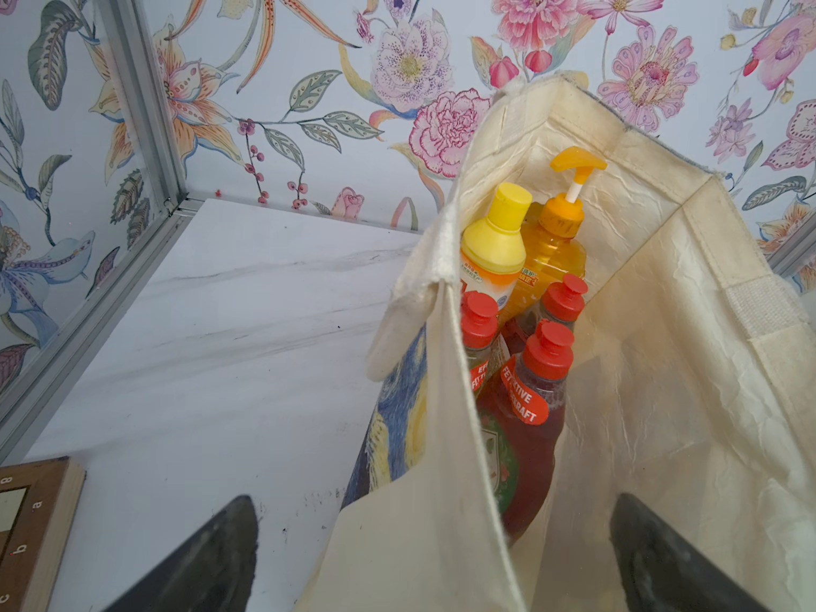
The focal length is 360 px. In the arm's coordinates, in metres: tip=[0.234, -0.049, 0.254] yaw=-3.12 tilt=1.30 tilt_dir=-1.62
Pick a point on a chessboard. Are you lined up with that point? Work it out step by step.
Chessboard: at (26, 508)
Spot straight below the gripper: (436, 515)
Error right in the picture ≈ -0.233 m
Error up in the picture ≈ 0.059 m
Picture right, in the arm's axes = (cos(yaw), sin(yaw)) = (cos(-3.12), sin(-3.12)) = (-1.000, -0.022)
Picture up, in the arm's axes = (-sin(yaw), cos(yaw)) = (0.022, -1.000)
Move = error right · picture right + error up · picture up = -0.233 · (-1.000, -0.022) + 0.059 · (0.022, -1.000) = (0.234, -0.054) m
New position = tip + move = (0.234, -0.049) + (0.234, -0.054) = (0.468, -0.103) m
Length of the move = √(0.234² + (-0.054)²) = 0.240 m
Lined up (within 0.02 m)? 0.240 ≥ 0.02, so no
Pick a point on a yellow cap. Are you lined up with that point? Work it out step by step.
Yellow cap: at (510, 203)
Spot straight below the gripper: (436, 515)
Error right in the picture ≈ 0.057 m
Error up in the picture ≈ 0.204 m
Picture right, in the arm's axes = (cos(yaw), sin(yaw)) = (cos(-3.12), sin(-3.12)) = (-1.000, -0.022)
Picture up, in the arm's axes = (-sin(yaw), cos(yaw)) = (0.022, -1.000)
Move = error right · picture right + error up · picture up = 0.057 · (-1.000, -0.022) + 0.204 · (0.022, -1.000) = (-0.053, -0.205) m
New position = tip + move = (0.234, -0.049) + (-0.053, -0.205) = (0.181, -0.254) m
Length of the move = √((-0.053)² + (-0.205)²) = 0.212 m
Lined up (within 0.02 m)? 0.212 ≥ 0.02, so no
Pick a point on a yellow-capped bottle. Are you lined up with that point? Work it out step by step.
Yellow-capped bottle: at (492, 252)
Spot straight below the gripper: (436, 515)
Error right in the picture ≈ 0.055 m
Error up in the picture ≈ 0.195 m
Picture right, in the arm's axes = (cos(yaw), sin(yaw)) = (cos(-3.12), sin(-3.12)) = (-1.000, -0.022)
Picture up, in the arm's axes = (-sin(yaw), cos(yaw)) = (0.022, -1.000)
Move = error right · picture right + error up · picture up = 0.055 · (-1.000, -0.022) + 0.195 · (0.022, -1.000) = (-0.051, -0.196) m
New position = tip + move = (0.234, -0.049) + (-0.051, -0.196) = (0.183, -0.245) m
Length of the move = √((-0.051)² + (-0.196)²) = 0.203 m
Lined up (within 0.02 m)? 0.203 ≥ 0.02, so no
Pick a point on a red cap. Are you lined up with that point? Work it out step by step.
Red cap: at (549, 345)
Spot straight below the gripper: (436, 515)
Error right in the picture ≈ 0.080 m
Error up in the picture ≈ 0.110 m
Picture right, in the arm's axes = (cos(yaw), sin(yaw)) = (cos(-3.12), sin(-3.12)) = (-1.000, -0.022)
Picture up, in the arm's axes = (-sin(yaw), cos(yaw)) = (0.022, -1.000)
Move = error right · picture right + error up · picture up = 0.080 · (-1.000, -0.022) + 0.110 · (0.022, -1.000) = (-0.078, -0.112) m
New position = tip + move = (0.234, -0.049) + (-0.078, -0.112) = (0.156, -0.161) m
Length of the move = √((-0.078)² + (-0.112)²) = 0.136 m
Lined up (within 0.02 m)? 0.136 ≥ 0.02, so no
